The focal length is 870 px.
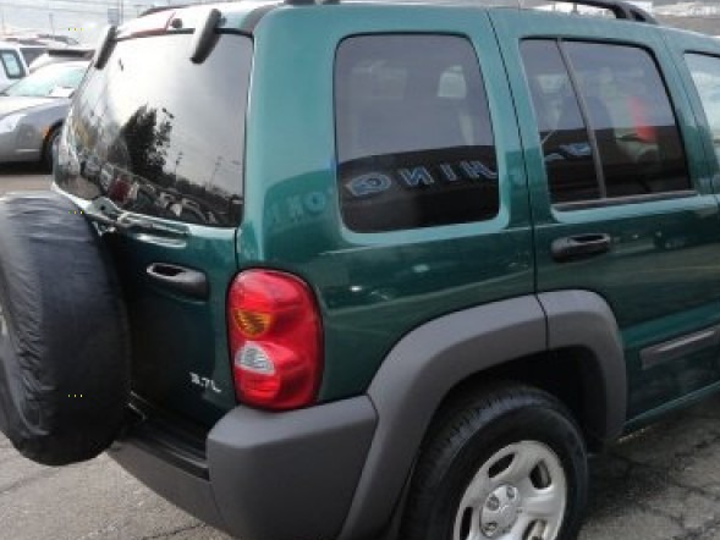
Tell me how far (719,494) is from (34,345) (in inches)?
97.7

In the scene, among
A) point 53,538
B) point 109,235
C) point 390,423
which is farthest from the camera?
point 53,538

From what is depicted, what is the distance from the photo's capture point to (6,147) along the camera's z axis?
11725mm

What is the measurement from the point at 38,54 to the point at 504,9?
17.0 m

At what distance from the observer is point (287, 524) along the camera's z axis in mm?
2205

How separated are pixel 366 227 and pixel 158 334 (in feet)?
2.32

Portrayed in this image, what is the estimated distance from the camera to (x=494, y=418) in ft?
7.90

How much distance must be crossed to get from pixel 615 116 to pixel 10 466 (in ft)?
9.29

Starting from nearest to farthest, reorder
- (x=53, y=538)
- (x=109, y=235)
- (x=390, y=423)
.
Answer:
(x=390, y=423), (x=109, y=235), (x=53, y=538)

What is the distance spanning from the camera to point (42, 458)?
255 centimetres

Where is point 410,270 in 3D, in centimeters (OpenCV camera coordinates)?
(13, 0, 224)

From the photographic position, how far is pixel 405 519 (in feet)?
7.75

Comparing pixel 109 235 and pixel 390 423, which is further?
pixel 109 235

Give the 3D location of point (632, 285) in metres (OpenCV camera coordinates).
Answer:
(0.88, 0.05, 2.76)

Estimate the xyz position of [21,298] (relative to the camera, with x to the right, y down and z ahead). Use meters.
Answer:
(-0.87, 0.07, 2.38)

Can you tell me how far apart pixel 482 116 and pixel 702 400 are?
4.95ft

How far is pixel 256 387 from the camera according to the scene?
218 cm

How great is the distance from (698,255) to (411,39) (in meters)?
1.31

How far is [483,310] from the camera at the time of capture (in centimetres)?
237

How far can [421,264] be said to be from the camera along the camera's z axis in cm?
226

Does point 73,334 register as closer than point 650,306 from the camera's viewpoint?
Yes

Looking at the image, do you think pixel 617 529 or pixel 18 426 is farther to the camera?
pixel 617 529

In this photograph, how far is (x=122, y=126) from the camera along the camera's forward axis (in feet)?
9.00
